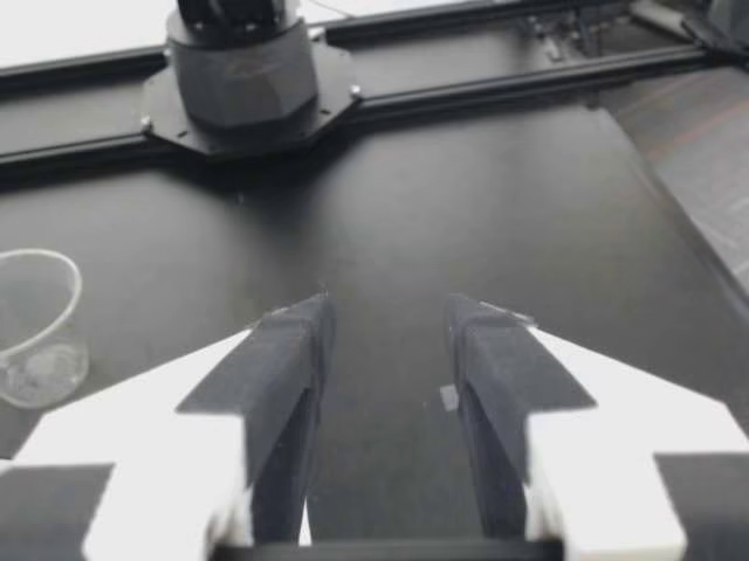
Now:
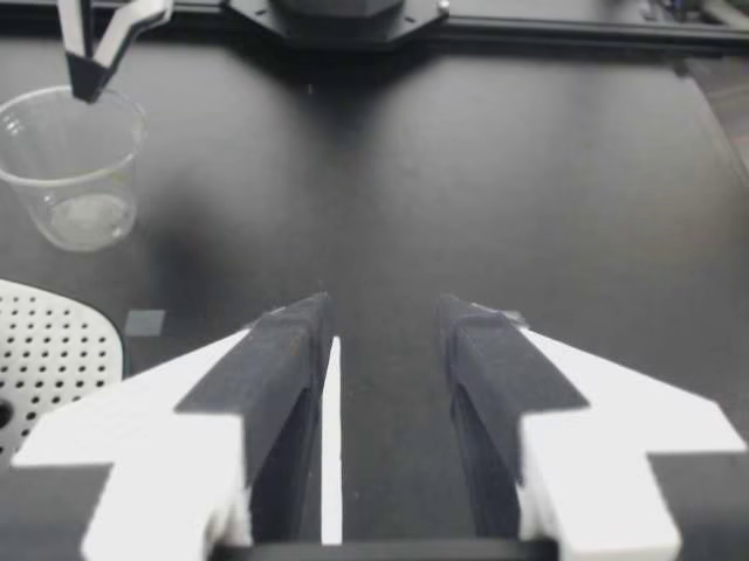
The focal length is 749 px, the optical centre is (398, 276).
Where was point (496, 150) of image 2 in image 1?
[429, 220]
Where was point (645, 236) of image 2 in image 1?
[584, 276]
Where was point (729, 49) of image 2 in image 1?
[636, 74]
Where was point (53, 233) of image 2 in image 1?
[13, 393]
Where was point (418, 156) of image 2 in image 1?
[355, 241]
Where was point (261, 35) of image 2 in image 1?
[189, 153]
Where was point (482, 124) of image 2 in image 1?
[412, 197]
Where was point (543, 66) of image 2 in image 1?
[462, 127]
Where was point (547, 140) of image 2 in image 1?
[476, 200]
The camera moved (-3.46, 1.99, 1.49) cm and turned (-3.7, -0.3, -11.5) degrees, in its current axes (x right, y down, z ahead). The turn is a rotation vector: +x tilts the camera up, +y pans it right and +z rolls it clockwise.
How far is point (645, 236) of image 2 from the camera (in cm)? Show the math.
Match in image 1: (584, 276)
Lens distortion: small
With the camera's turn undone = (584, 276) rotated by (3.7, 0.3, 11.5) degrees = (589, 265)
Disparity in x = 589 - 645 = -56 px
Pixels from centre = 589 - 398 = 191 px
Depth = (focal length · move right - pixels from centre · move ahead) / disparity = (749 · (-3.46) - 191 · 1.49) / (-56) = (-2591.54 - 284.59) / (-56) = -2876.13 / (-56) = 51.4 cm
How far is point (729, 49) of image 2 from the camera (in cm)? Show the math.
Match in image 1: (636, 74)
Lens distortion: small
With the camera's turn undone = (636, 74) rotated by (3.7, 0.3, 11.5) degrees = (686, 74)
Disparity in x = 686 - 729 = -43 px
Pixels from centre = 686 - 398 = 288 px
Depth = (focal length · move right - pixels from centre · move ahead) / disparity = (749 · (-3.46) - 288 · 1.49) / (-43) = (-2591.54 - 429.12) / (-43) = -3020.66 / (-43) = 70.2 cm
